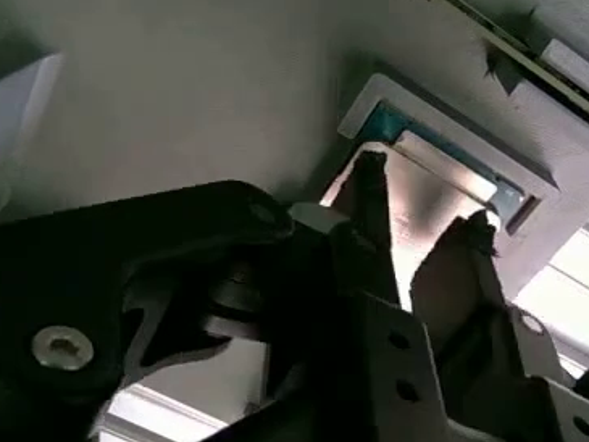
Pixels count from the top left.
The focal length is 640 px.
* **the cpu at (415, 215) z distance from camera:** 164mm
* **distance from camera to point (312, 95):** 167mm
* **more distant of point (334, 246) / point (28, 194):** Point (28, 194)
* **depth separation point (157, 228) to point (244, 45):** 65mm
